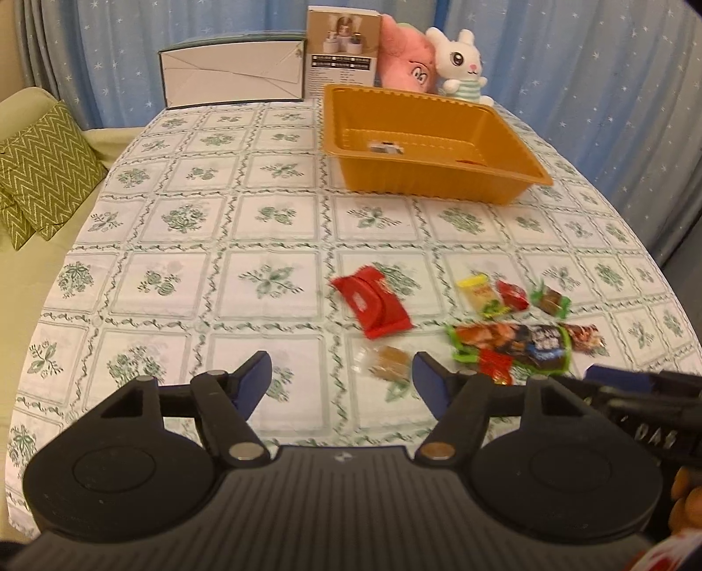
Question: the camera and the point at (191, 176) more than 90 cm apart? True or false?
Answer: false

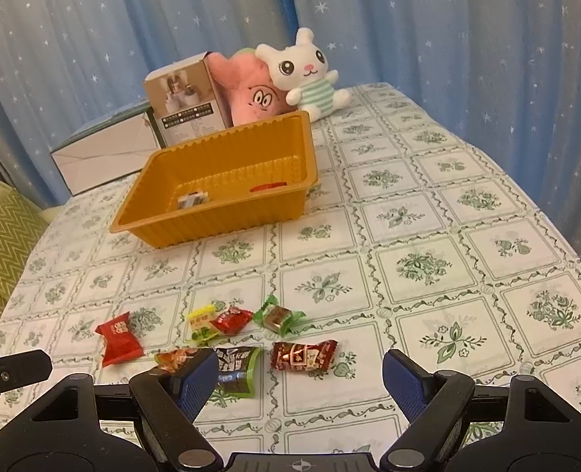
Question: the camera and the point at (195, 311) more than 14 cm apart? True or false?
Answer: true

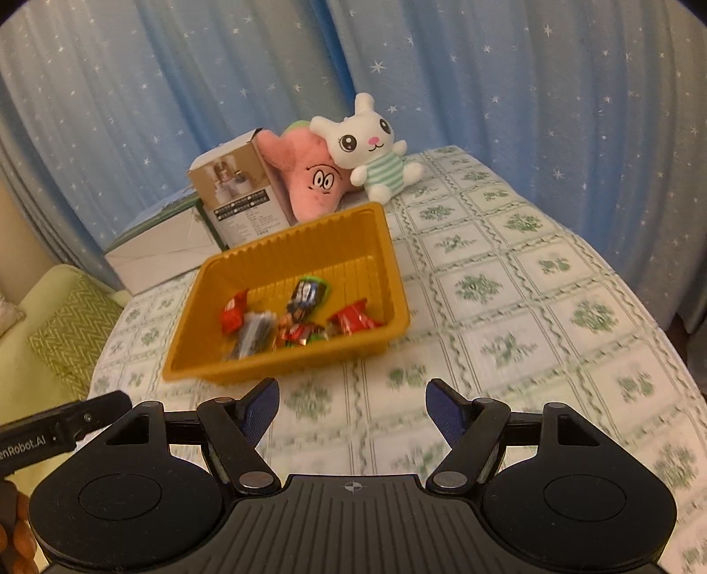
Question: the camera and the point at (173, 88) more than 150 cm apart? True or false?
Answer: false

